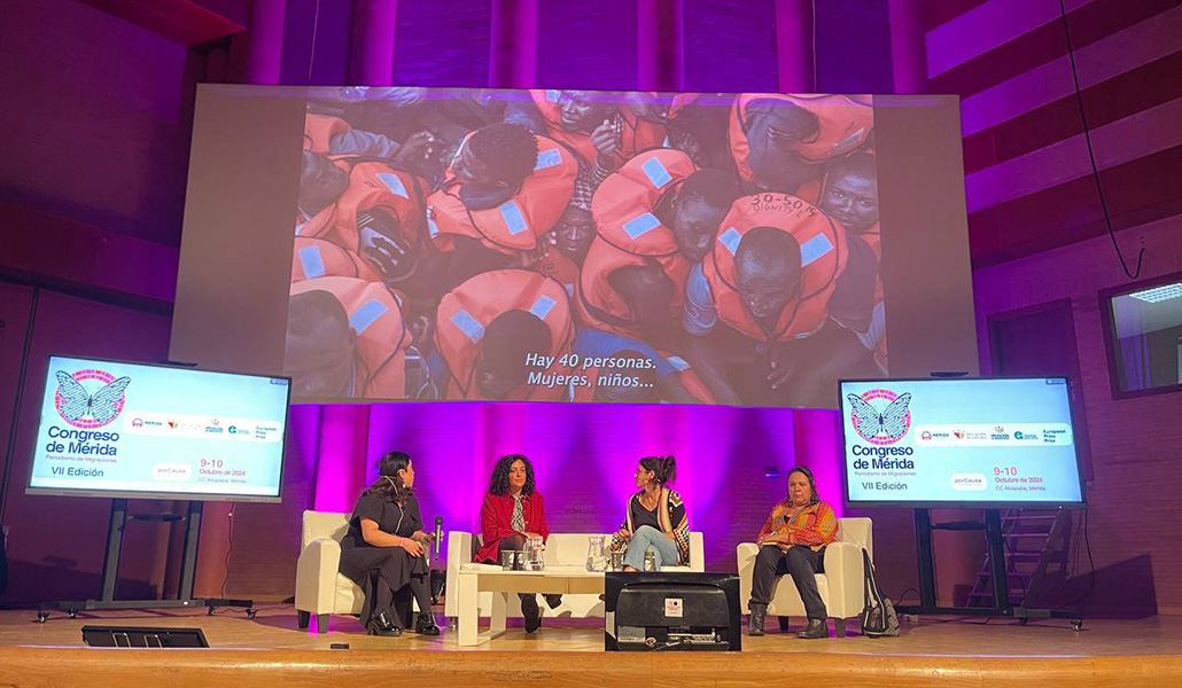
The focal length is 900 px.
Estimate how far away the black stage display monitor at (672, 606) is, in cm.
238.7
